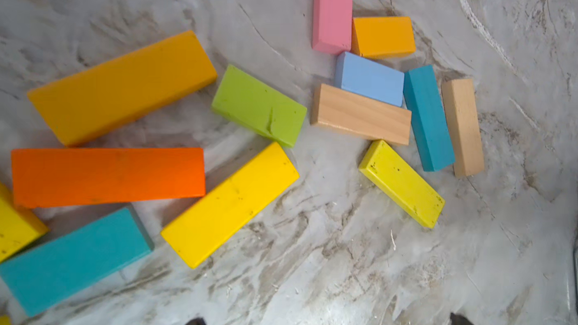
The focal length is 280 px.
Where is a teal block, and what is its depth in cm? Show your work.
Location: (74, 259)
Edges: (64, 236), (89, 286)
Apparent size = sqrt((89 - 64)**2 + (286 - 236)**2) = 56 px
True size ~ 2.9 cm
Depth = focal length * true size / apparent size = 280 * 2.9 / 56 = 14.5 cm
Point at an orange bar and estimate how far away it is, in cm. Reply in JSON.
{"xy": [109, 176], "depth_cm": 15.7}
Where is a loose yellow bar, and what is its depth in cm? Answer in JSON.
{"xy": [230, 203], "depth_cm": 18.3}
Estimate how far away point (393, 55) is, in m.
0.25
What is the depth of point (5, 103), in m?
0.15
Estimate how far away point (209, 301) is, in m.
0.19
